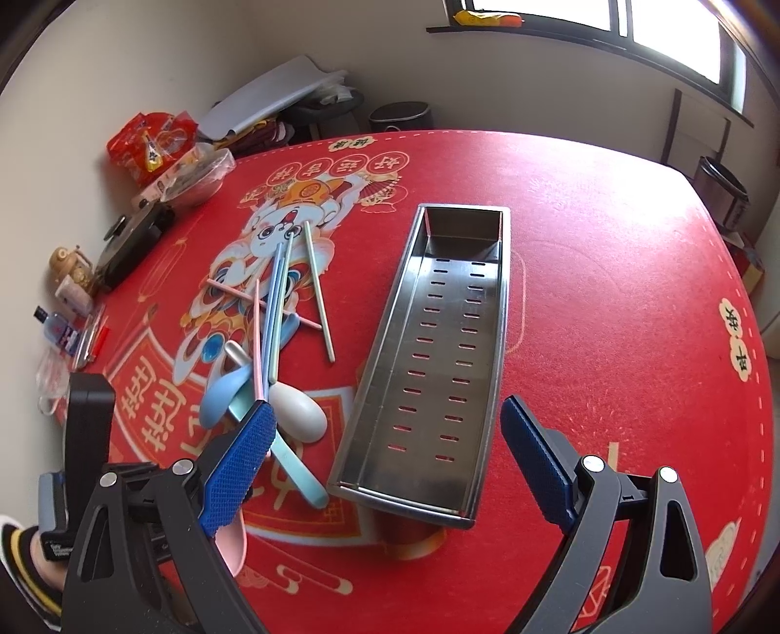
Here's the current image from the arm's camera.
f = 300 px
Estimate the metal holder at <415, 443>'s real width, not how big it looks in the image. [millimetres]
94 millimetres
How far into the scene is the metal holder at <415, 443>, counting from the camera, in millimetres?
215 millimetres
